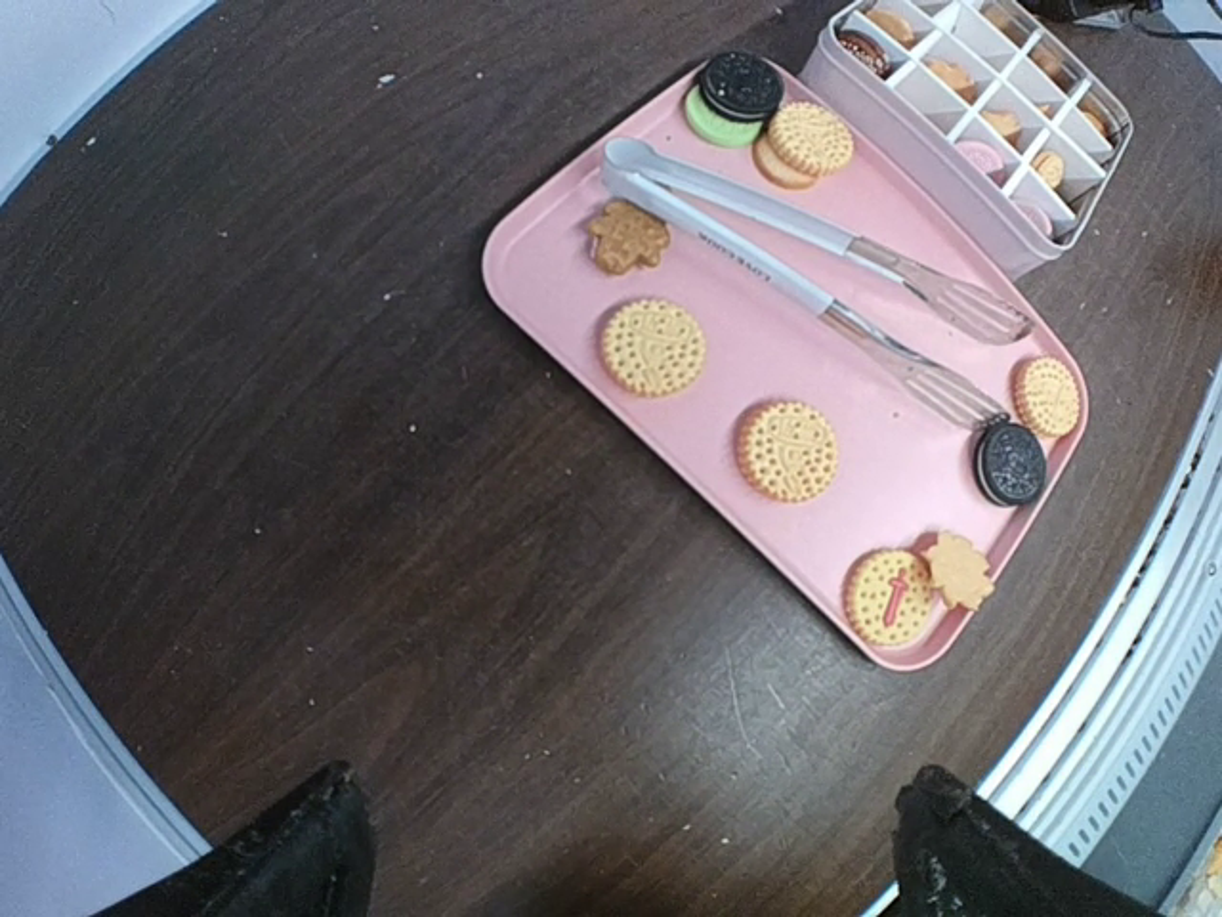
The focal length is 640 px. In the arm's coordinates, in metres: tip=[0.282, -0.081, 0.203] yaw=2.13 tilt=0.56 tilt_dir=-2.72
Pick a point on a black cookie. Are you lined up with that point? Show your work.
Black cookie: pixel (1012, 467)
Spot straight below the gripper: (596, 647)
Offset right in the image ≈ 0.221 m
Offset up in the image ≈ 0.086 m
Image right, in the arm's axes = (cos(yaw), sin(yaw)) = (cos(2.13), sin(2.13)) = (-0.531, 0.848)
Image up, in the arm's axes = (-sin(yaw), cos(yaw)) = (-0.848, -0.531)
Move = offset right × image right + offset up × image up = 0.221 × (-0.531, 0.848) + 0.086 × (-0.848, -0.531) = (-0.190, 0.142) m
Goal = tip + move = (0.282, -0.081) + (-0.190, 0.142) = (0.092, 0.061) m
Distance to move = √((-0.190)² + 0.142²) = 0.237 m
Lined up (within 0.02 m)? 0.237 ≥ 0.02, so no
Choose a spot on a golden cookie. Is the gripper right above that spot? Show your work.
Golden cookie: pixel (652, 339)
Spot straight below the gripper: (596, 647)
Offset right in the image ≈ 0.024 m
Offset up in the image ≈ 0.140 m
Image right, in the arm's axes = (cos(yaw), sin(yaw)) = (cos(2.13), sin(2.13)) = (-0.531, 0.848)
Image up, in the arm's axes = (-sin(yaw), cos(yaw)) = (-0.848, -0.531)
Move = offset right × image right + offset up × image up = 0.024 × (-0.531, 0.848) + 0.140 × (-0.848, -0.531) = (-0.131, -0.054) m
Goal = tip + move = (0.282, -0.081) + (-0.131, -0.054) = (0.151, -0.135) m
Distance to move = √((-0.131)² + (-0.054)²) = 0.142 m
Lined up (within 0.02 m)? 0.142 ≥ 0.02, so no
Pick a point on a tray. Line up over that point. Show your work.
Tray: pixel (905, 486)
Spot straight below the gripper: (596, 647)
Offset right in the image ≈ 0.156 m
Offset up in the image ≈ 0.076 m
Image right, in the arm's axes = (cos(yaw), sin(yaw)) = (cos(2.13), sin(2.13)) = (-0.531, 0.848)
Image up, in the arm's axes = (-sin(yaw), cos(yaw)) = (-0.848, -0.531)
Move = offset right × image right + offset up × image up = 0.156 × (-0.531, 0.848) + 0.076 × (-0.848, -0.531) = (-0.147, 0.092) m
Goal = tip + move = (0.282, -0.081) + (-0.147, 0.092) = (0.135, 0.011) m
Distance to move = √((-0.147)² + 0.092²) = 0.173 m
Already lined up (within 0.02 m)? 0.173 ≥ 0.02, so no
